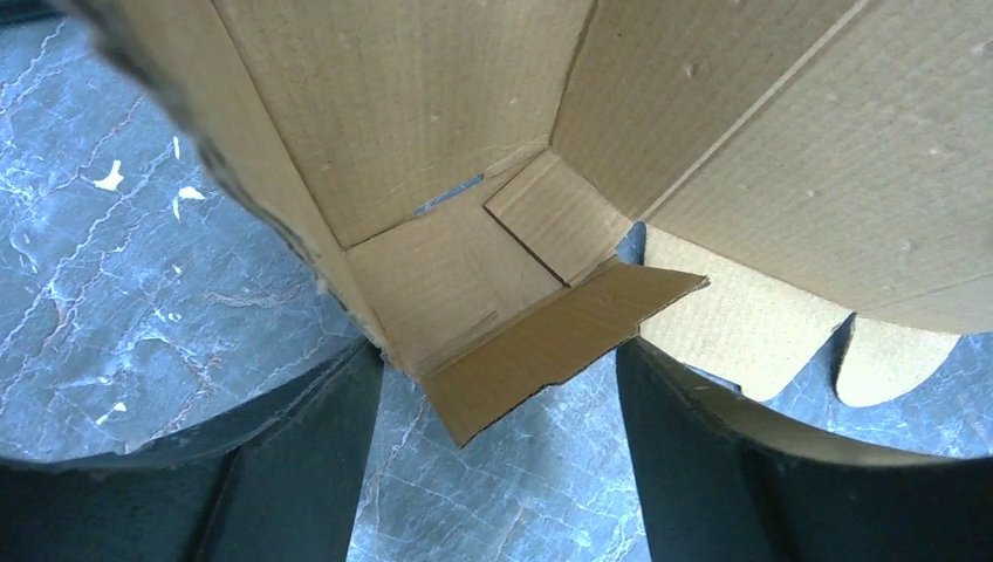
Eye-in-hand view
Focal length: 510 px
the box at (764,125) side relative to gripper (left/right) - right
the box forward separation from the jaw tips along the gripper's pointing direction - 34 mm
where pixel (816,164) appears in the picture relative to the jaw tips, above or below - above
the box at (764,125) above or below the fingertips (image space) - above
